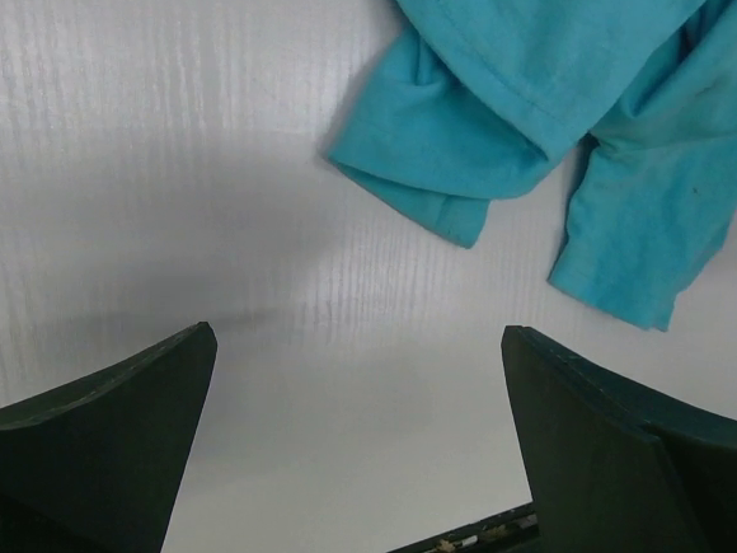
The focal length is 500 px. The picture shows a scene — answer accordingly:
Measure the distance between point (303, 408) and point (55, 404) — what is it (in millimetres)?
129

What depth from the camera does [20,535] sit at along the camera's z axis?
69mm

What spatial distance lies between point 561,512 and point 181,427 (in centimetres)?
9.0

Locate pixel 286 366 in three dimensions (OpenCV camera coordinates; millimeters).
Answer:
(-33, 36, 202)

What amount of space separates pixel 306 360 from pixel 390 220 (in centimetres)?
6.7

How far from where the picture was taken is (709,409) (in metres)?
0.350

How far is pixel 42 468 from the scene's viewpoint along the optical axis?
0.239 feet

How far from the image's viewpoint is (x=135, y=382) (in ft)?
0.331

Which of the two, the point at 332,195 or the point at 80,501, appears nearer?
the point at 80,501

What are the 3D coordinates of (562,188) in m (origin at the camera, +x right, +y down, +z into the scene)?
(0.096, -0.043, 0.243)

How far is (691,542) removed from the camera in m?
0.063

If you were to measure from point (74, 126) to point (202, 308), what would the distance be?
71 mm

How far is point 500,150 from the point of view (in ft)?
0.652

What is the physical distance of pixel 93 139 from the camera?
15.7 centimetres

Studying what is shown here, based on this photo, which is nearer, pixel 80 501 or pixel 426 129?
pixel 80 501

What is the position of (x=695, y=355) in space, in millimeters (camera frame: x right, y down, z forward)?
(221, 53, 327)

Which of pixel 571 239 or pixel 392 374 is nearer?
pixel 392 374

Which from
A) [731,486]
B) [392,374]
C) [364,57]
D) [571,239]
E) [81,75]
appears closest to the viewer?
[731,486]

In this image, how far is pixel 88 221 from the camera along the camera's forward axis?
162 mm

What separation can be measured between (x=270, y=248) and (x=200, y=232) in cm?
2.6

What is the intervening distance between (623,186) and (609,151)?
2.6 cm

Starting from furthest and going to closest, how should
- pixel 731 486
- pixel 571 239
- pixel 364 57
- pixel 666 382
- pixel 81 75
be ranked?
pixel 666 382
pixel 571 239
pixel 364 57
pixel 81 75
pixel 731 486

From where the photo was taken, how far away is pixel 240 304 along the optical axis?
0.188 metres
